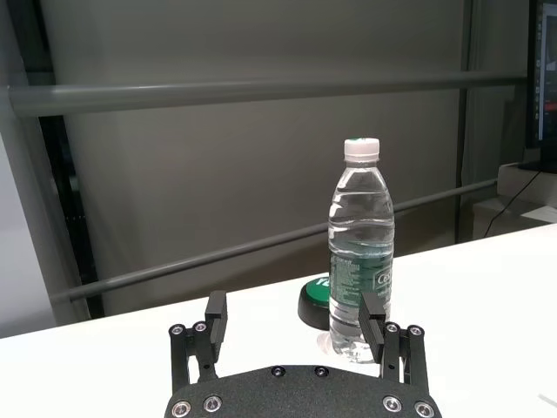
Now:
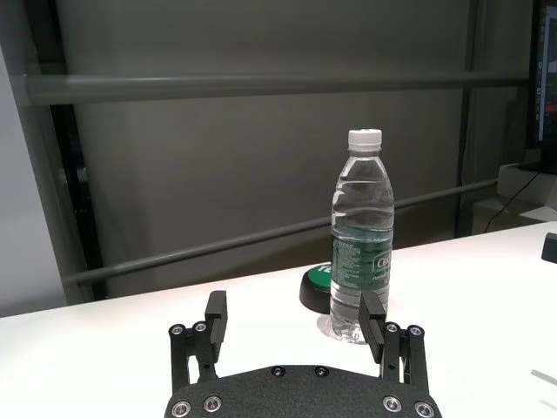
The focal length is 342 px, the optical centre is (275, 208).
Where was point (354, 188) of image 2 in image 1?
[352, 201]
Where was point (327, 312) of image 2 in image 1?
[327, 328]
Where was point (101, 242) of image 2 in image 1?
[95, 254]
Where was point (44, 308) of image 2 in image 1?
[33, 329]
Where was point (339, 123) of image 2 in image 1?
[337, 127]
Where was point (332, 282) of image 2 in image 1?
[331, 299]
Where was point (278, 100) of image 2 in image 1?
[273, 105]
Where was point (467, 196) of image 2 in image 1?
[467, 196]
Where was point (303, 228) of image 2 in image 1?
[301, 235]
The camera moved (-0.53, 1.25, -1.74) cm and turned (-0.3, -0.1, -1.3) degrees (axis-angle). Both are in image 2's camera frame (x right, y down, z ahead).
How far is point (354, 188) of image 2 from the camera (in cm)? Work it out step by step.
In image 1: (352, 201)
Lens distortion: small
Without the rotation = (352, 201) rotated by (0.3, 0.1, 1.3) degrees = (353, 201)
Disparity in y = 201 - 188 = 13 px
Pixels from centre = 201 - 208 = -7 px
Depth = (focal length × move down - pixels from centre × move ahead) / disparity = (342 × 1.25 - (-7) × (-1.74)) / 13 = (427.5 - 12.18) / 13 = 415.32 / 13 = 31.9 cm
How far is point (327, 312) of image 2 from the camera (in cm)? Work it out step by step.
In image 1: (327, 328)
Lens distortion: small
Without the rotation = (327, 328) rotated by (0.3, 0.1, 1.3) degrees = (325, 327)
Disparity in y = 327 - 312 = 15 px
Pixels from centre = 327 - 208 = 119 px
Depth = (focal length × move down - pixels from centre × move ahead) / disparity = (342 × 1.25 - 119 × (-1.74)) / 15 = (427.5 - (-207.06)) / 15 = 634.56 / 15 = 42.3 cm
